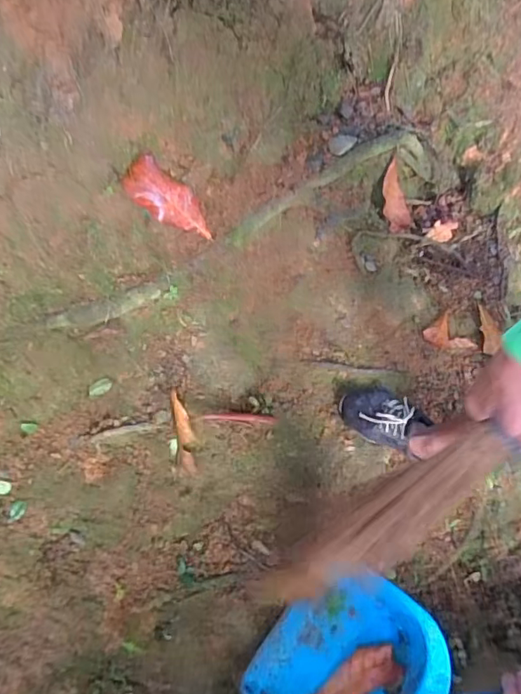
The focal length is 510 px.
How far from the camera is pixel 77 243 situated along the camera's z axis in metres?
0.904

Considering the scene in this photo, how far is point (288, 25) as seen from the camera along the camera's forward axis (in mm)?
1041

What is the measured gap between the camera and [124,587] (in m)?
0.932

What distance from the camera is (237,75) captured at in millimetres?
1049

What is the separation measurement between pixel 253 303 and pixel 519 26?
1073mm

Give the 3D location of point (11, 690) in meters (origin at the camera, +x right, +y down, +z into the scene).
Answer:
(-0.360, 0.494, 0.829)

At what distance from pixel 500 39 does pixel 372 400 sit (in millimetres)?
1069

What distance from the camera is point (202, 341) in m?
1.055

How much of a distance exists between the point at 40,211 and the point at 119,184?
6.32 inches

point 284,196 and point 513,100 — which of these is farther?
point 513,100

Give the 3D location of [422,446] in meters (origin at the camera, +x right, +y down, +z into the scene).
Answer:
(0.330, 0.189, 1.021)

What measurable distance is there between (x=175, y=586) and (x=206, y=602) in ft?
0.234

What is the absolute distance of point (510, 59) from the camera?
4.315 ft

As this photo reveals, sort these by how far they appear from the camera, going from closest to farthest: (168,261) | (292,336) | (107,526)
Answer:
(107,526), (168,261), (292,336)

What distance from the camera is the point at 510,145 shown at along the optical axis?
1399 millimetres

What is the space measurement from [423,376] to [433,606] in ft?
1.654

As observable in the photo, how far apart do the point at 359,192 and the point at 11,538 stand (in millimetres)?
1048

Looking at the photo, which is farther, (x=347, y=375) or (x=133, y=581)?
(x=347, y=375)

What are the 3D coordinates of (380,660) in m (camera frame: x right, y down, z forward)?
(0.213, 0.527, 0.916)

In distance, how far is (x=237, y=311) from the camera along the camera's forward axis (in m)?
1.100

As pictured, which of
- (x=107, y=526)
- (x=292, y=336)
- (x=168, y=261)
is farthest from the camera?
(x=292, y=336)

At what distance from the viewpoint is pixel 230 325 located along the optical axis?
1.084 m
